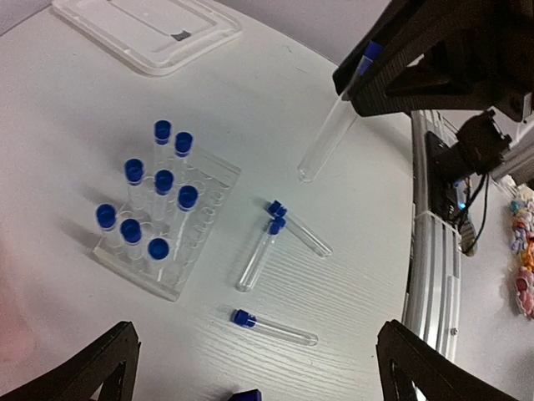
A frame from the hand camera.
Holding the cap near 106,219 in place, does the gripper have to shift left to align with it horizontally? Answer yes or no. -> yes
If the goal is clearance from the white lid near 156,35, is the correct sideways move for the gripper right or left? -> right
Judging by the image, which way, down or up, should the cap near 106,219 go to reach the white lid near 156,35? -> up
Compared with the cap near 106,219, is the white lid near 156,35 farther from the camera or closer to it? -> farther
